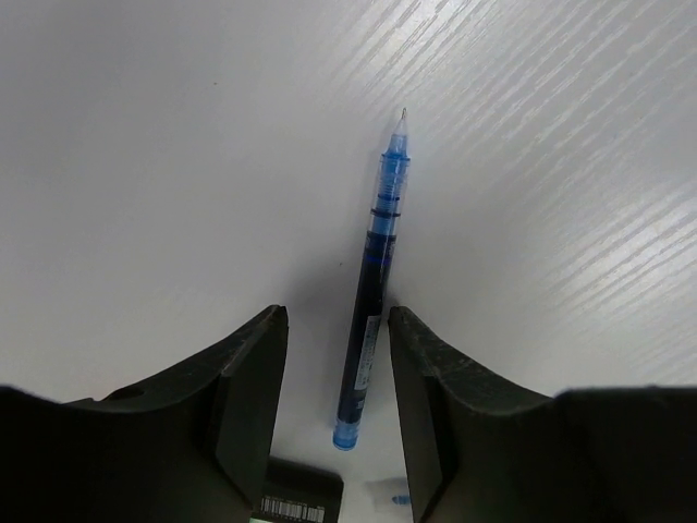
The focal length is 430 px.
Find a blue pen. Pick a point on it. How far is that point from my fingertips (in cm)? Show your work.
Where the fingertips would meet: at (334, 314), depth ≈ 14.9 cm
Blue pen: at (388, 198), depth ≈ 13.2 cm
Ahead = object depth - fingertip depth = 13.2 - 14.9 = -1.7 cm
Right of the fingertips ≈ 1.7 cm
Down from the fingertips ≈ -3.8 cm
Distance = √(ahead² + right² + down²) = √((-1.7)² + 1.7² + (-3.8)²) = 4.5 cm
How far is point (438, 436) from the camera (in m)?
0.065
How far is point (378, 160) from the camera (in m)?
0.133
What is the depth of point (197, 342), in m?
0.166
